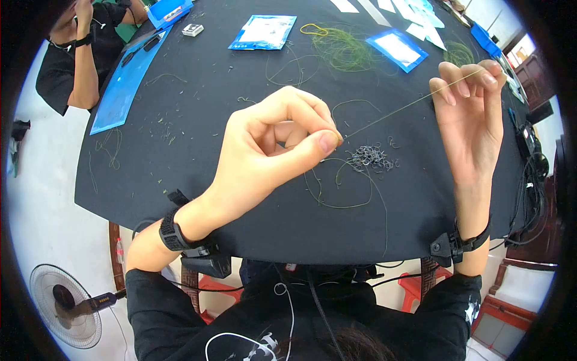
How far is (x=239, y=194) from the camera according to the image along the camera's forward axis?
12.8cm

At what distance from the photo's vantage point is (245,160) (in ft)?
0.395

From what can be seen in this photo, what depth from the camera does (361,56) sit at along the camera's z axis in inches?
9.52

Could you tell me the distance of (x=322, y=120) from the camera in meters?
0.117

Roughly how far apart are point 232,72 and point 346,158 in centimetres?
22.4

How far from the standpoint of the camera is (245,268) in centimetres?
45.9

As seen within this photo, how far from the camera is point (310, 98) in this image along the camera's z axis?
0.406 feet

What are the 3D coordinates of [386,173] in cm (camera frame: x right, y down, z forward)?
(13.1, -1.1, 21.8)

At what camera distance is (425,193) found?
207 mm

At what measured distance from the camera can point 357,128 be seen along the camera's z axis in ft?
0.749

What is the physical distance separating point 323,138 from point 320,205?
4.71 inches

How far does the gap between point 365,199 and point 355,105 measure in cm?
13.1

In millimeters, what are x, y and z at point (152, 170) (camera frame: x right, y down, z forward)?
(-221, -17, 240)

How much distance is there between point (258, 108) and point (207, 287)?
3.120 feet

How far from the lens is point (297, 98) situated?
11.7cm

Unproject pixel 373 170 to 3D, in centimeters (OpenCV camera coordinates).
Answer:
(11.1, -1.4, 22.0)

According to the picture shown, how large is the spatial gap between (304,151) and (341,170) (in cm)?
12.4
